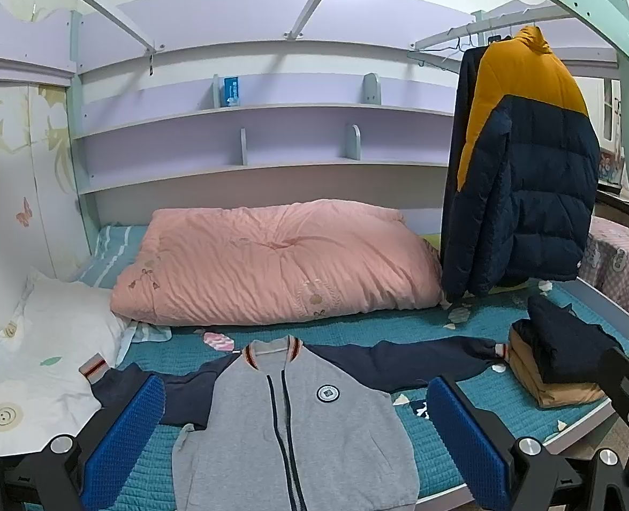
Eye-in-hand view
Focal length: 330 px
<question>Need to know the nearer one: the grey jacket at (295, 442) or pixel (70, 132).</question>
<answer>grey jacket at (295, 442)</answer>
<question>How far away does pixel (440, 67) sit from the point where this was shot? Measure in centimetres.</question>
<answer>135.7</answer>
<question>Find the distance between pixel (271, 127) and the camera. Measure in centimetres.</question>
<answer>128.7</answer>
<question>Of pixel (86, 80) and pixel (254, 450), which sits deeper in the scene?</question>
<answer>pixel (86, 80)</answer>
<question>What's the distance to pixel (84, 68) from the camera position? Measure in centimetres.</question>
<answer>100.1</answer>
